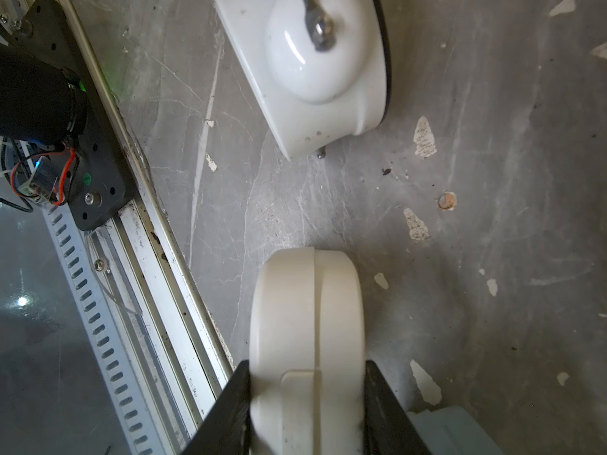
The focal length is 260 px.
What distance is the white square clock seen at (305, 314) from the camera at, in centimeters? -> about 8.2 cm
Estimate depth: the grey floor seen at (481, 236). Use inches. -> about 5.6 in
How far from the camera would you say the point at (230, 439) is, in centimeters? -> about 6.7 cm
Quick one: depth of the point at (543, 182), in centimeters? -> about 13.5 cm
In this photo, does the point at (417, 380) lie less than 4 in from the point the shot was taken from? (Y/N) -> N
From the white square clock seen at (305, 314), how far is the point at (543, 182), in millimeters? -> about 144 mm
